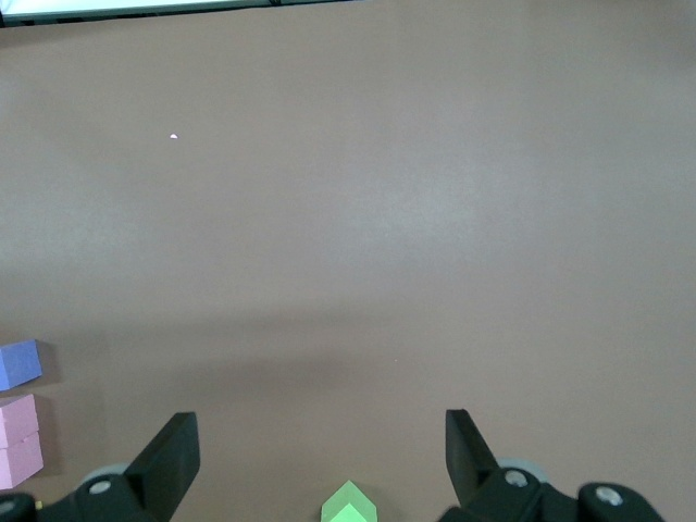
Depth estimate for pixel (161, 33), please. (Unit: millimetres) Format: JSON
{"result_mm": 635}
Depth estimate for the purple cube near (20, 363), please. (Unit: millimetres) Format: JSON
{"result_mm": 629}
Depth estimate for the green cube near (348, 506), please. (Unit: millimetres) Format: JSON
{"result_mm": 600}
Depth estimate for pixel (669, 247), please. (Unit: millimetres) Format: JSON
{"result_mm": 619}
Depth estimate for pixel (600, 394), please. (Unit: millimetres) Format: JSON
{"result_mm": 632}
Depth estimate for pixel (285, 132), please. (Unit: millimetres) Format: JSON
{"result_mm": 635}
